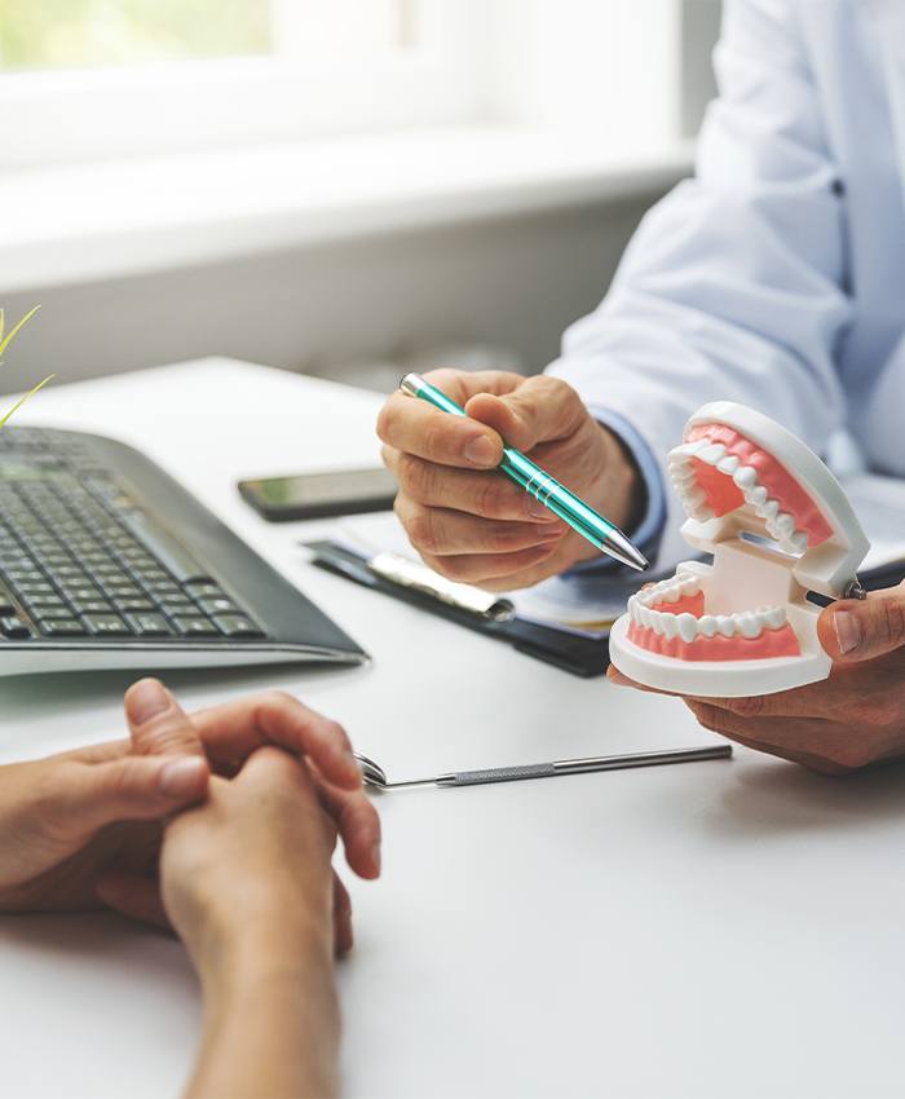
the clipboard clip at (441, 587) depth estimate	115.4cm.
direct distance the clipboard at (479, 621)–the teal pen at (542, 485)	13.0cm.
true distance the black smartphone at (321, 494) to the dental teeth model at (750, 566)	46.0cm.
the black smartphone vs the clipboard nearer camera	The clipboard.
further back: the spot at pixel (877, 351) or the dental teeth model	The spot at pixel (877, 351).
